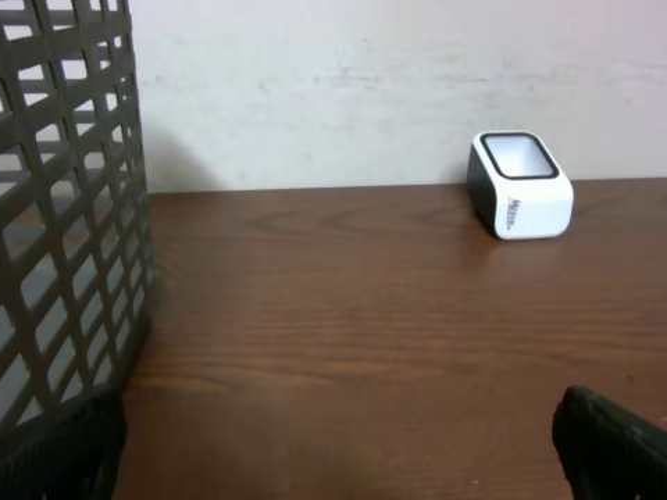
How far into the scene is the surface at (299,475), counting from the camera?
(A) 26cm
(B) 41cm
(A)
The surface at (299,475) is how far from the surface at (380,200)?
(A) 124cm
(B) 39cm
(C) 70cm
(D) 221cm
(B)
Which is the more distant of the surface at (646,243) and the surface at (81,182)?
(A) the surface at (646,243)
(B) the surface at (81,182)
(A)
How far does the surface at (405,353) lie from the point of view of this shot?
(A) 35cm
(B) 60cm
(A)
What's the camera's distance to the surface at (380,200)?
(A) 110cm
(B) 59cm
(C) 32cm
(B)
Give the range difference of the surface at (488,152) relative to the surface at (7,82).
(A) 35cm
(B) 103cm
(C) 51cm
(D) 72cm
(A)
